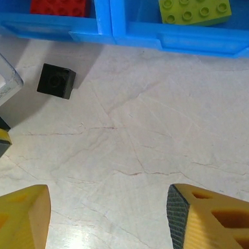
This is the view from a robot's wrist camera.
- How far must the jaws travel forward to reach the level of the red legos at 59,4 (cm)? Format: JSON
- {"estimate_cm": 22.5}
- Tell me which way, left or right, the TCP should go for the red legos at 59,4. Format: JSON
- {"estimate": "left"}
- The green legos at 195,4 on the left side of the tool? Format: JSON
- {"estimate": false}
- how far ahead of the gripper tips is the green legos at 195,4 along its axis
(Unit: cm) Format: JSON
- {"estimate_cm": 19.6}
